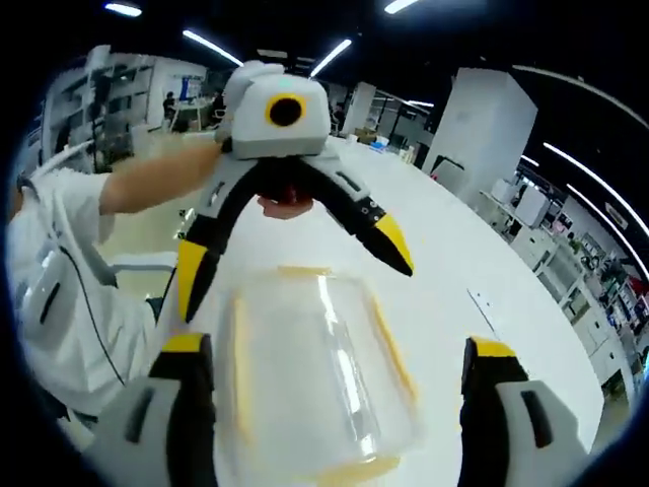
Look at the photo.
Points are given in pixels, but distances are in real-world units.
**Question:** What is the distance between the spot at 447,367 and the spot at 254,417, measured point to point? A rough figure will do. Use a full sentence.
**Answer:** The distance of the spot at 447,367 from the spot at 254,417 is about 10 inches.

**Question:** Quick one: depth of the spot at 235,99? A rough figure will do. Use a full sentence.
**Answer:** The camera sees the spot at 235,99 at a depth of 5 inches.

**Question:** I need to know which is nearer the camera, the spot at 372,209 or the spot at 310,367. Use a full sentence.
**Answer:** Between the spot at 372,209 and the spot at 310,367, the one closer to the camera is the spot at 372,209.

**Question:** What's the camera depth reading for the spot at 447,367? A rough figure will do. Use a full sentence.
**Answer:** Measured from the camera, the spot at 447,367 is 10 inches away.

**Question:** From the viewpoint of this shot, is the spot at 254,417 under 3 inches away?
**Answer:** No

